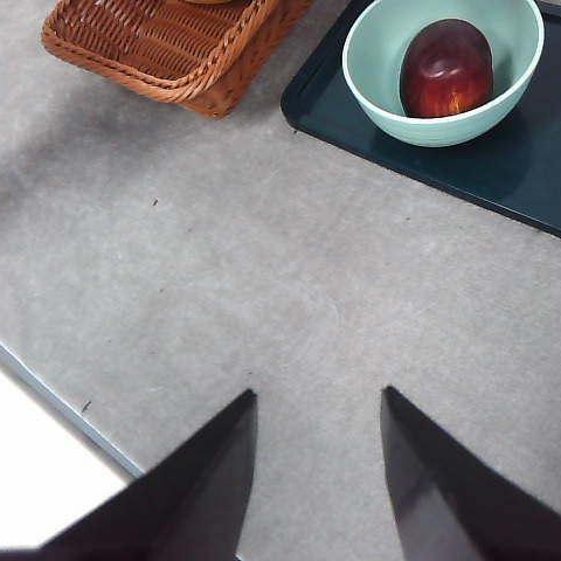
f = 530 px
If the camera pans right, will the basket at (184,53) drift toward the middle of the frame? no
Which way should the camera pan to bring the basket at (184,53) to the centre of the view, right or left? left
